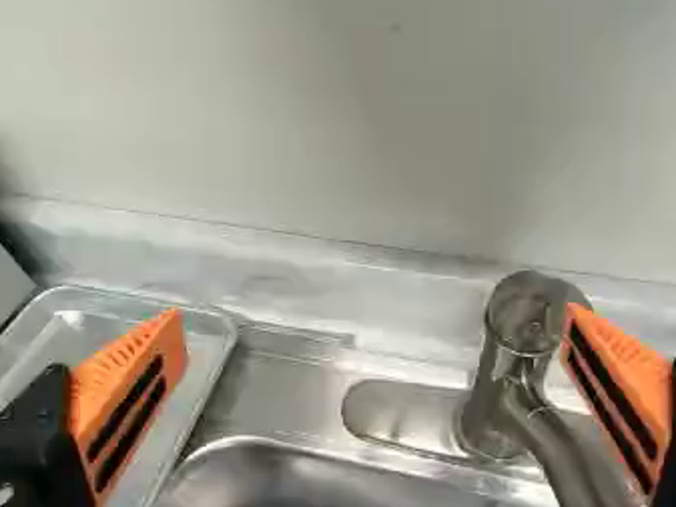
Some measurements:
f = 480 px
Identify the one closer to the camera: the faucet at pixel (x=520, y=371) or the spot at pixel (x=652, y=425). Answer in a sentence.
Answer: Pretty sure it's the spot at pixel (x=652, y=425).
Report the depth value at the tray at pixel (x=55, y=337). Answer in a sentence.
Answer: The tray at pixel (x=55, y=337) sits about 0.537 m away.
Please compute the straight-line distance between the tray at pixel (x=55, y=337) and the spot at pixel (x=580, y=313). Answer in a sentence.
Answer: They're about 0.537 m apart.
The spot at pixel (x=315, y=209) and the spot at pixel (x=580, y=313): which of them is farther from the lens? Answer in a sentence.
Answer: The spot at pixel (x=315, y=209) is farther.
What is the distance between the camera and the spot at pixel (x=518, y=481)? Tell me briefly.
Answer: Maybe 0.388 m.
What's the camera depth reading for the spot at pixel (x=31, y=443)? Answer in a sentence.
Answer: That's 0.116 m.
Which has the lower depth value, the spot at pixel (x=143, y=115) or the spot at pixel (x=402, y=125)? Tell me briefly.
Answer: Going with the spot at pixel (x=402, y=125).
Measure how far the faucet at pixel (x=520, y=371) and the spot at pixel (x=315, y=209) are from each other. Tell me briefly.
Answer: About 0.220 m, straight-line.
